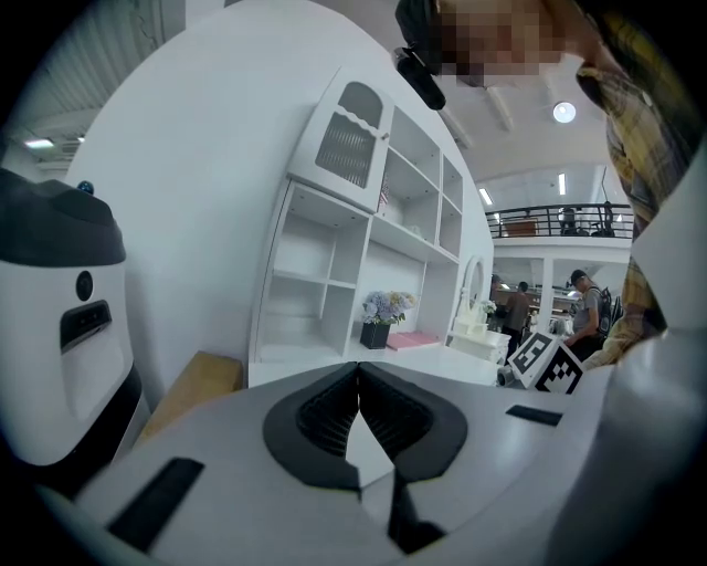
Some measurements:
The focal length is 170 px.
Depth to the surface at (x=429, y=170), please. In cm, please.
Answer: 80.6
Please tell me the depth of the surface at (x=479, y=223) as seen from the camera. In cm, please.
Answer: 170.0
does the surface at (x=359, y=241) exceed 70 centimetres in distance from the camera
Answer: no
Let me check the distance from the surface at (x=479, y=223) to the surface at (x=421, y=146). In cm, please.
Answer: 148.5
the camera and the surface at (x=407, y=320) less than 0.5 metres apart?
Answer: no
